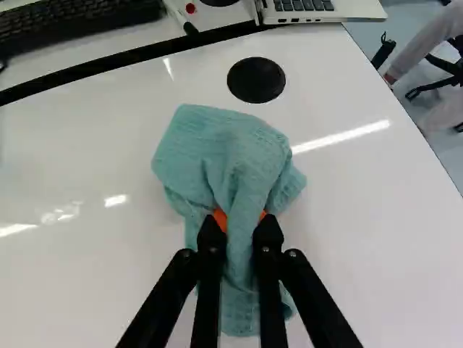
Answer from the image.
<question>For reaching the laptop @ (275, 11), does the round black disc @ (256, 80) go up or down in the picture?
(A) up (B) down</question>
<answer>A</answer>
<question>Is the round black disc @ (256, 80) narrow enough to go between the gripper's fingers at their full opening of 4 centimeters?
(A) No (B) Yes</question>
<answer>A</answer>
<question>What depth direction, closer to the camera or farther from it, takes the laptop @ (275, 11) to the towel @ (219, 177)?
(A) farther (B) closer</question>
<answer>B</answer>
